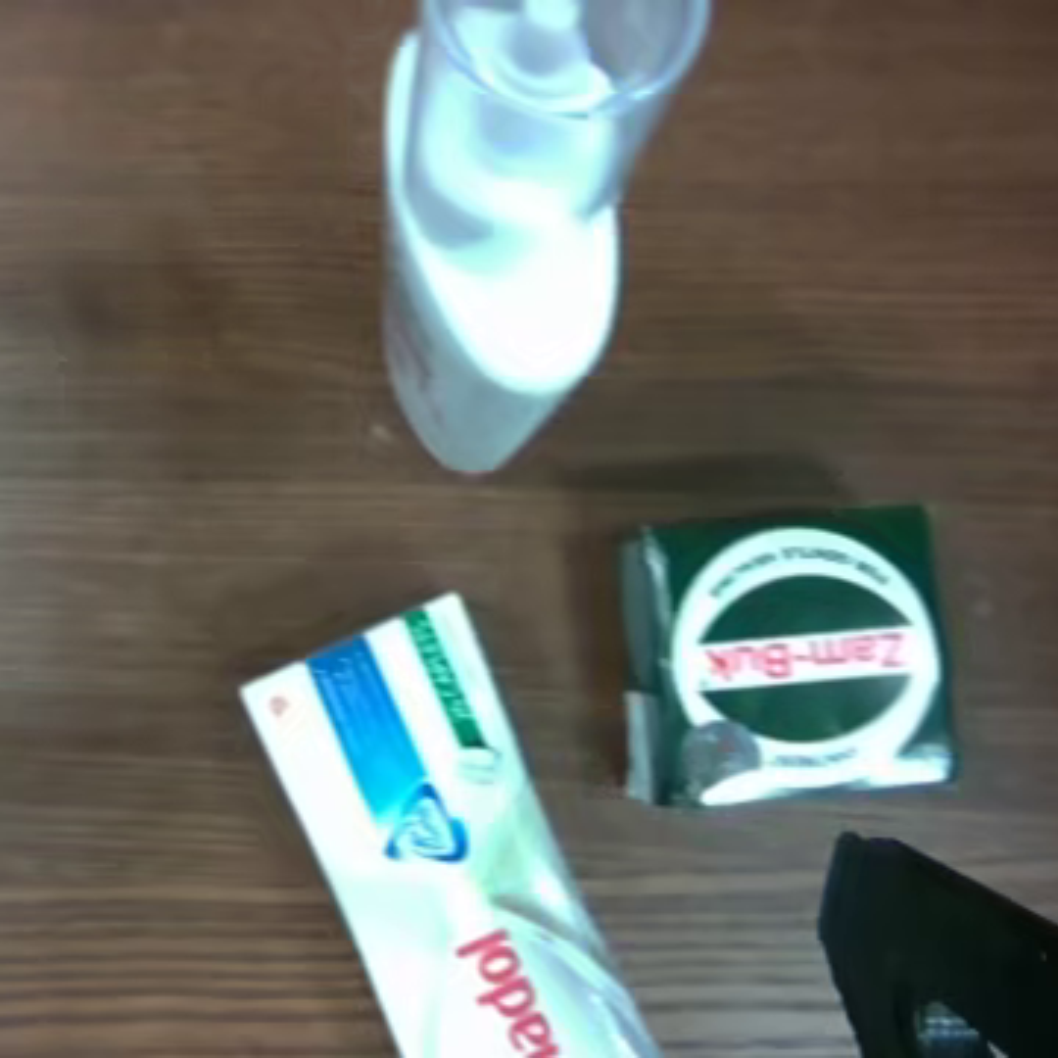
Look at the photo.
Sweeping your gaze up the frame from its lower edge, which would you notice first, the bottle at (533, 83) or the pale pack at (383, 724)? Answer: The pale pack.
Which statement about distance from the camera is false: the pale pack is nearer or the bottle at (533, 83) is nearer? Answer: The pale pack is nearer.
